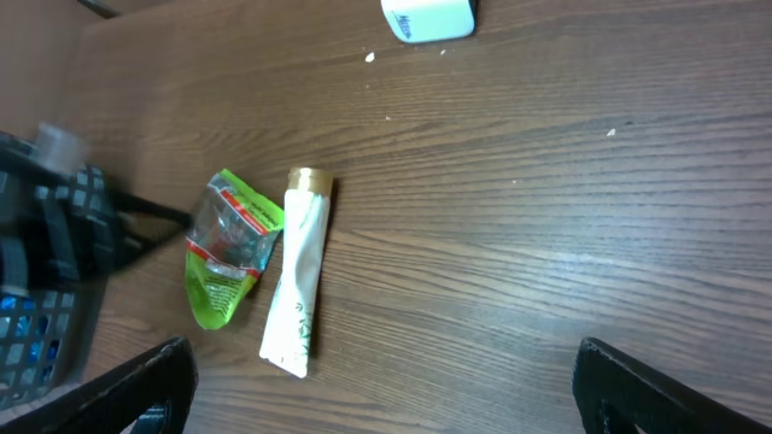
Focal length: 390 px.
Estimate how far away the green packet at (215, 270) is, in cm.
44.9
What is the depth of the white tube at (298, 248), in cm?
40.2
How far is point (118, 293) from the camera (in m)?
0.59
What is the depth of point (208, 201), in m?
0.47
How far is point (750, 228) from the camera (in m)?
0.27
